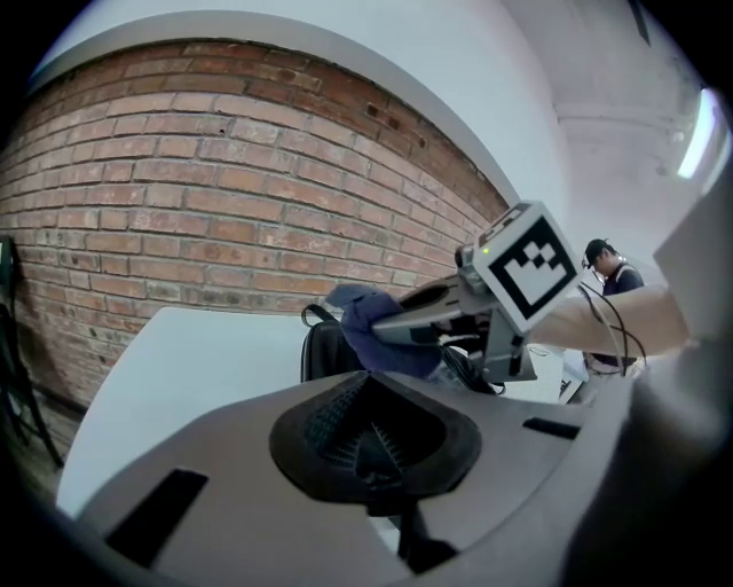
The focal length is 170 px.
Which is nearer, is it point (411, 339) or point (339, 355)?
point (411, 339)

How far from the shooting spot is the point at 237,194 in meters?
0.31

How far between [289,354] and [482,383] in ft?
1.34

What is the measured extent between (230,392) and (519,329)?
0.37 meters

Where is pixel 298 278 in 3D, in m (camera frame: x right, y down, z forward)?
(-0.184, -0.030, 0.451)

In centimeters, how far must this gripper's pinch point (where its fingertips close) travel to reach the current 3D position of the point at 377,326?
6.9

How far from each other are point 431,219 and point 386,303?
0.52m

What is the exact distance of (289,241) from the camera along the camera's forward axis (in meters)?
0.41

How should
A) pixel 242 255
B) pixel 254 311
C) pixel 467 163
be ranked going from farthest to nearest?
pixel 467 163 > pixel 254 311 > pixel 242 255

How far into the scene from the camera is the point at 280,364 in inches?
12.13

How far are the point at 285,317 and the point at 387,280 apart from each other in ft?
1.14

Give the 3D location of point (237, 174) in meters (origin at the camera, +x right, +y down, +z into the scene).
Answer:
(-0.290, -0.259, 0.294)

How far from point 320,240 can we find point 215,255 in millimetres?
266

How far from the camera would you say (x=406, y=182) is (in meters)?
0.49

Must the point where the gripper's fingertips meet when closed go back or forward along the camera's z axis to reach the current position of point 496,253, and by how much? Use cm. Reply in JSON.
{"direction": "back", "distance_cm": 1.8}

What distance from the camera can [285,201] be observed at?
0.37 meters

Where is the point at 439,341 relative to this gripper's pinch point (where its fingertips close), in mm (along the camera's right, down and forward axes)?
(59, -6, 37)

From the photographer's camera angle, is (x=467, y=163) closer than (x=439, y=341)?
No

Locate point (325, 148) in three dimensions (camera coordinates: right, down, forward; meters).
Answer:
(-0.100, -0.352, 0.355)

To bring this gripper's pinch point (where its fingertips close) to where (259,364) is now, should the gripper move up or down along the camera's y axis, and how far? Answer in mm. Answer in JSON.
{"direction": "down", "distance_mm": 93}

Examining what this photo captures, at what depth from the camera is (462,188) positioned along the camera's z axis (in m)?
0.60

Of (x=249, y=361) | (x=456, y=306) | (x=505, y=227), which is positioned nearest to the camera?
(x=505, y=227)

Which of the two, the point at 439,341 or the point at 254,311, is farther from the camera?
the point at 254,311

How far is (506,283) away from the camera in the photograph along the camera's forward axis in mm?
93

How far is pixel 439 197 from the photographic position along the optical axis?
56.3 centimetres

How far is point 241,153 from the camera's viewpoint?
0.28 meters

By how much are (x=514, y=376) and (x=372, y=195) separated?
501mm
